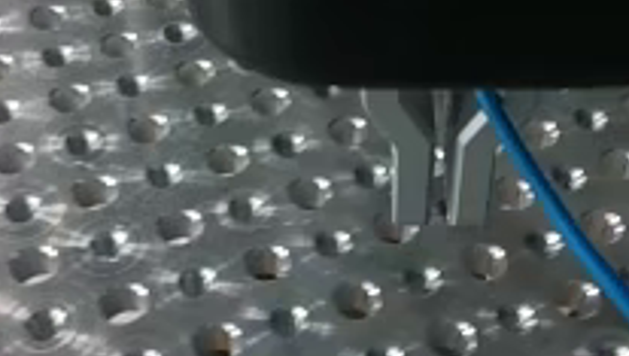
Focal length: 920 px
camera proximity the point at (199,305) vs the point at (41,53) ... point at (199,305)
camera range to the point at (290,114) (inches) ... 8.4
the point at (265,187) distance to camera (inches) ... 7.9
